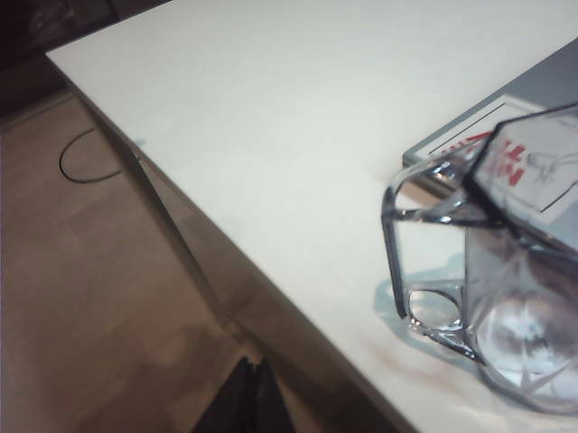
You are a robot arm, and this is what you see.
Q: Report the point-to-point distance between the spot at column 66, row 290 and the spot at column 142, row 69. (Unit: centimeters)
A: 94.0
Q: Camera distance of the spot at column 246, row 341 in centimeters?
A: 98.3
Q: Taking depth into account, what's the distance between the spot at column 447, row 232 and the spot at column 140, row 117 in centimeters?
A: 32.5
Q: Could you check which is nearer to the camera, the spot at column 447, row 232 or the spot at column 142, row 69?
A: spot at column 447, row 232
Q: Please tell me the depth of the spot at column 341, row 354 as seen from the camera. (Unit: centimeters)
A: 20.3
Q: I need the actual distance from the spot at column 341, row 354 to the spot at column 246, row 341, not the on-screen one. (Unit: centimeters)
A: 82.5
